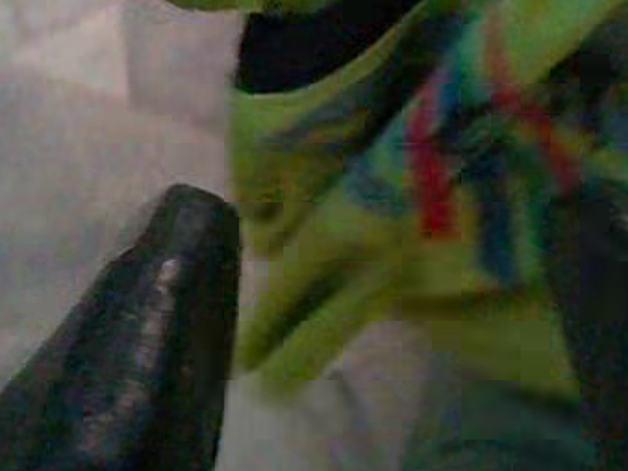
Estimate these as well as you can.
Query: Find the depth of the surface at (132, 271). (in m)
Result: Approximately 0.075m.
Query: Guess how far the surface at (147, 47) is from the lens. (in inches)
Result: It's about 37.7in away.
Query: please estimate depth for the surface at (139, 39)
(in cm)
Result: It's 96.0cm away.
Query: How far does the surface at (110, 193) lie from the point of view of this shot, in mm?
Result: About 875mm from the camera.
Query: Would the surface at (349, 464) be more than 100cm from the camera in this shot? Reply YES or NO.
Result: NO
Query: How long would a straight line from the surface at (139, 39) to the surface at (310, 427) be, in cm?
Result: Roughly 53.1cm.
